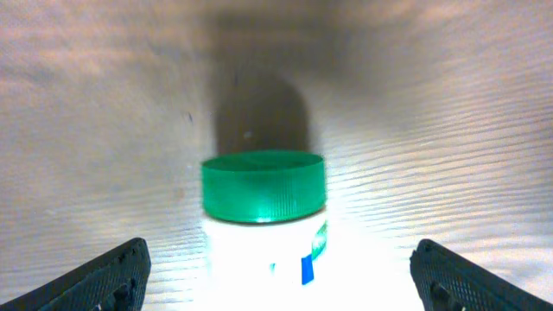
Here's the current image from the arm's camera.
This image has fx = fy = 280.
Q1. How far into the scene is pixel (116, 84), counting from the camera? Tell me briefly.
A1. 17.7 centimeters from the camera.

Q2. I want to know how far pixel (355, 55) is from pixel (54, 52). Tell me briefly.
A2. Somewhere around 18.8 centimeters.

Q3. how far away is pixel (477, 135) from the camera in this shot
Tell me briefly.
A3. It's 18.2 centimeters away.

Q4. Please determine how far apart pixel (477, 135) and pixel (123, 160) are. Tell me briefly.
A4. 23.3 centimeters

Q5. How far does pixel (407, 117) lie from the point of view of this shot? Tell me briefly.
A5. Its depth is about 18.0 centimeters.

